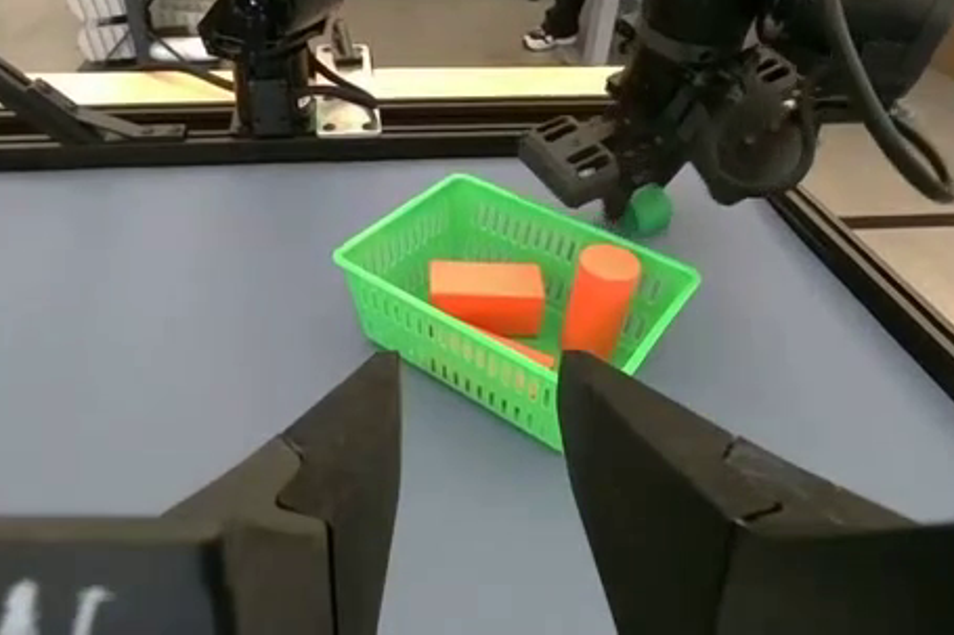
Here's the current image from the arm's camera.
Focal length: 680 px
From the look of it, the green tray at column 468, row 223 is 40 cm from the camera.
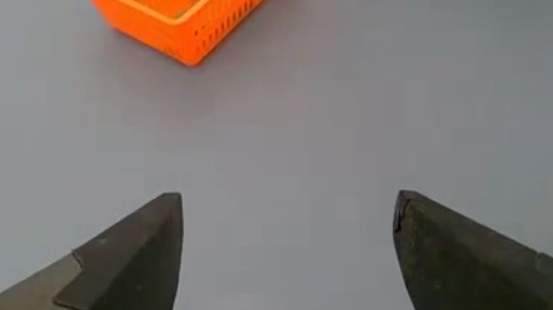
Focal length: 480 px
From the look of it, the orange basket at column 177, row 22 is 30 cm from the camera.
